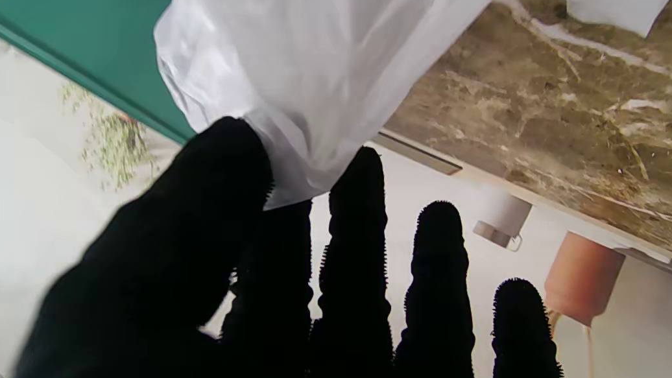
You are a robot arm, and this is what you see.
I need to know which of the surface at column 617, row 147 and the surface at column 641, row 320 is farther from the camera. The surface at column 641, row 320.
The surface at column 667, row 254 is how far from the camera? About 14.6 inches.
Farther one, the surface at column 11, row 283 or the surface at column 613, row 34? The surface at column 11, row 283.
